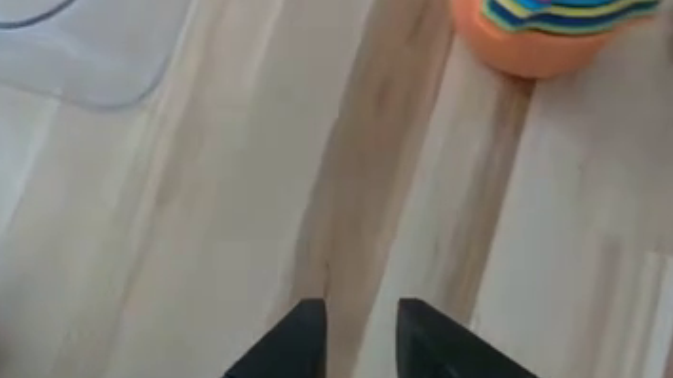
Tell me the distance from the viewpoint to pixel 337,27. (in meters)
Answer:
Somewhere near 0.315 meters.
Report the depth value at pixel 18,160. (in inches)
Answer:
I'd say 11.7 inches.
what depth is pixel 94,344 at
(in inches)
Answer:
About 10.9 inches from the camera.
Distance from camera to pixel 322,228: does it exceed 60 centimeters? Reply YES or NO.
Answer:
NO
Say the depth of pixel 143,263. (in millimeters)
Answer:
The depth is 287 millimeters.
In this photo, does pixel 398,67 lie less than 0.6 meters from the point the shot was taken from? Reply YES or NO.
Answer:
YES
